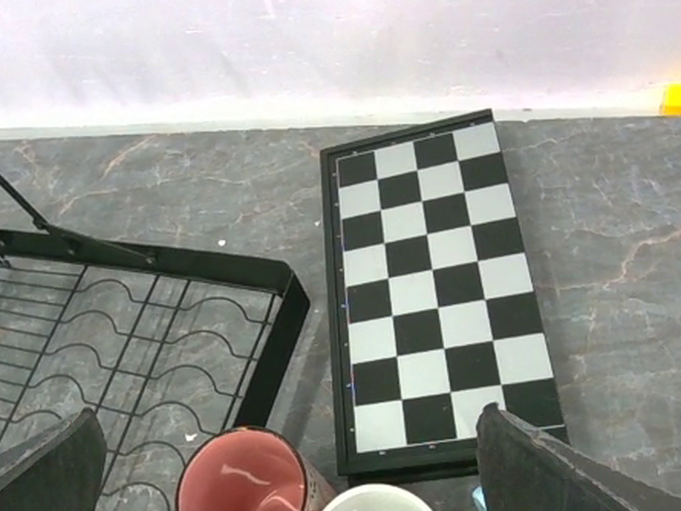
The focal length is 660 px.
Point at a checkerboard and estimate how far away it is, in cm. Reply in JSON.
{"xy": [444, 340], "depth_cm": 49.5}
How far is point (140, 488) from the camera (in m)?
0.539
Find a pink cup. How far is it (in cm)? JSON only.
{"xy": [256, 493], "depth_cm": 46.5}
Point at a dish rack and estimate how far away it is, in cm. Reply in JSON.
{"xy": [57, 320], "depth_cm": 64.9}
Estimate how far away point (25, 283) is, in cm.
69.0
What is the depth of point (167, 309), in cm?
61.1
